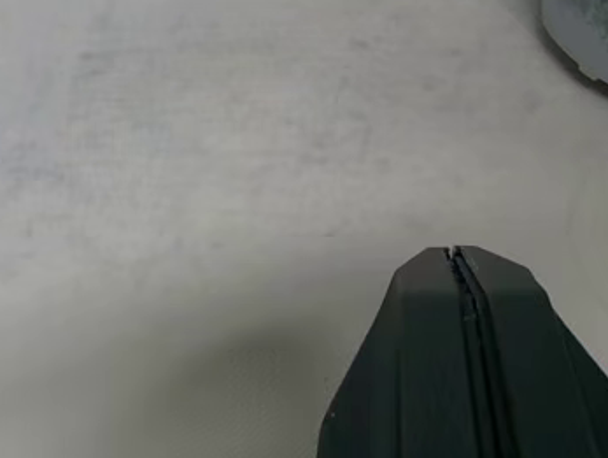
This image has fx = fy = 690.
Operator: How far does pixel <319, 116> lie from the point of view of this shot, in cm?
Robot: Estimated at 16.7 cm.
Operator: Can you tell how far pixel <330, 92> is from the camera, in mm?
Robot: It's about 173 mm away.
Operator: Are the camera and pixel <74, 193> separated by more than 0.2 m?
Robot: no
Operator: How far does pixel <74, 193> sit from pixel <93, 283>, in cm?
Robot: About 2.7 cm.
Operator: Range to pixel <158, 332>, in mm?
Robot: 132 mm or so.
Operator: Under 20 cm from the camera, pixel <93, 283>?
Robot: yes
